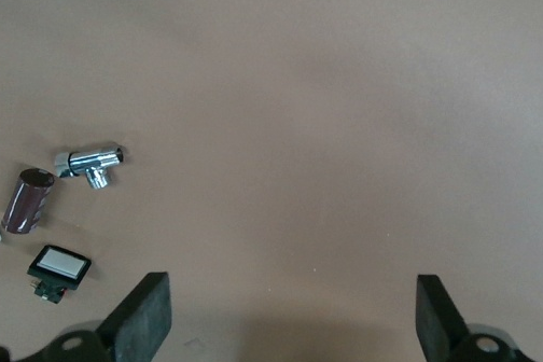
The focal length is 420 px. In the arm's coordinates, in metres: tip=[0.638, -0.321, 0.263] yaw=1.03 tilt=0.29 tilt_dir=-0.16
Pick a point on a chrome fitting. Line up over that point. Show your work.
Chrome fitting: pixel (89, 164)
Where the gripper would land: (278, 108)
Error right in the image ≈ -0.182 m
Error up in the image ≈ -0.041 m
Image right, in the arm's axes = (cos(yaw), sin(yaw)) = (cos(1.03), sin(1.03)) = (0.515, 0.857)
Image up, in the arm's axes = (-sin(yaw), cos(yaw)) = (-0.857, 0.515)
Move = error right * image right + error up * image up = -0.182 * (0.515, 0.857) + (-0.041) * (-0.857, 0.515) = (-0.059, -0.177) m
Goal = tip + move = (0.638, -0.321) + (-0.059, -0.177) = (0.579, -0.498) m
Length of the move = sqrt((-0.059)^2 + (-0.177)^2) = 0.187 m
Lined up to begin with (within 0.02 m)? 0.187 >= 0.02, so no
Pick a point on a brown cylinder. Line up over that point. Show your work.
Brown cylinder: pixel (26, 199)
Where the gripper would land: (278, 108)
Error right in the image ≈ -0.246 m
Error up in the image ≈ -0.072 m
Image right, in the arm's axes = (cos(yaw), sin(yaw)) = (cos(1.03), sin(1.03)) = (0.515, 0.857)
Image up, in the arm's axes = (-sin(yaw), cos(yaw)) = (-0.857, 0.515)
Move = error right * image right + error up * image up = -0.246 * (0.515, 0.857) + (-0.072) * (-0.857, 0.515) = (-0.065, -0.248) m
Goal = tip + move = (0.638, -0.321) + (-0.065, -0.248) = (0.573, -0.569) m
Length of the move = sqrt((-0.065)^2 + (-0.248)^2) = 0.256 m
Lined up to begin with (within 0.02 m)? 0.256 >= 0.02, so no
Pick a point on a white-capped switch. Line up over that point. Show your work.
White-capped switch: pixel (59, 267)
Where the gripper would land: (278, 108)
Error right in the image ≈ -0.235 m
Error up in the image ≈ -0.154 m
Image right, in the arm's axes = (cos(yaw), sin(yaw)) = (cos(1.03), sin(1.03)) = (0.515, 0.857)
Image up, in the arm's axes = (-sin(yaw), cos(yaw)) = (-0.857, 0.515)
Move = error right * image right + error up * image up = -0.235 * (0.515, 0.857) + (-0.154) * (-0.857, 0.515) = (0.011, -0.281) m
Goal = tip + move = (0.638, -0.321) + (0.011, -0.281) = (0.649, -0.602) m
Length of the move = sqrt(0.011^2 + (-0.281)^2) = 0.281 m
Lined up to begin with (within 0.02 m)? 0.281 >= 0.02, so no
